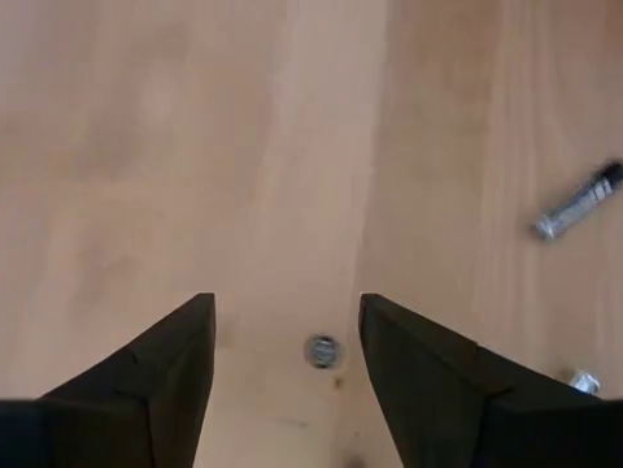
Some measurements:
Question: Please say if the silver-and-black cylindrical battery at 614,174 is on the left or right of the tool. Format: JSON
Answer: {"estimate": "right"}

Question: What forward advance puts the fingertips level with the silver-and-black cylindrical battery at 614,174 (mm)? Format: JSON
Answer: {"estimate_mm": 71}

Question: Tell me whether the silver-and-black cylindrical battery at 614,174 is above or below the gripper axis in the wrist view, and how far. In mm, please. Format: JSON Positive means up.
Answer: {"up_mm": 22}

